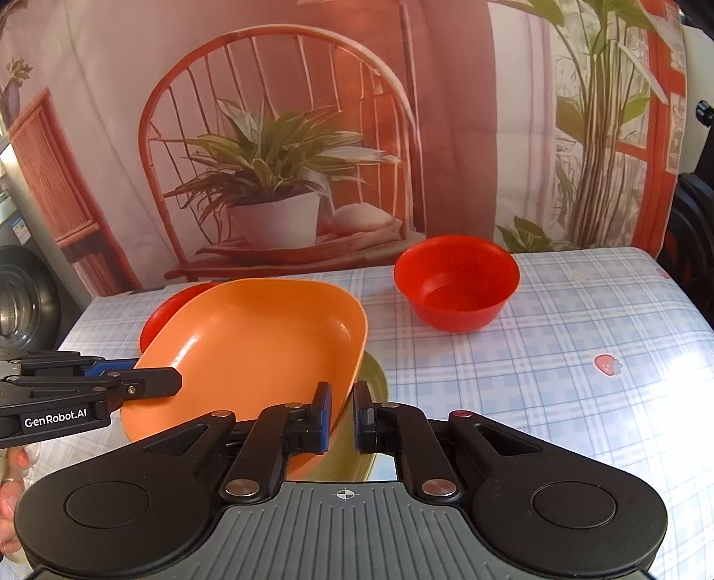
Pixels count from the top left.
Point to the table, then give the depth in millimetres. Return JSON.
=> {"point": [558, 357], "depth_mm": 261}
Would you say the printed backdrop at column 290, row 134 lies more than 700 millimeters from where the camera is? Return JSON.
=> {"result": false}
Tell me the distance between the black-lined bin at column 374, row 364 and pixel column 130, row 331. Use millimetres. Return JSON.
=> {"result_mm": null}
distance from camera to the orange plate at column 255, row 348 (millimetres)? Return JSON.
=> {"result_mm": 200}
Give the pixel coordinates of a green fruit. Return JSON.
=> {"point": null}
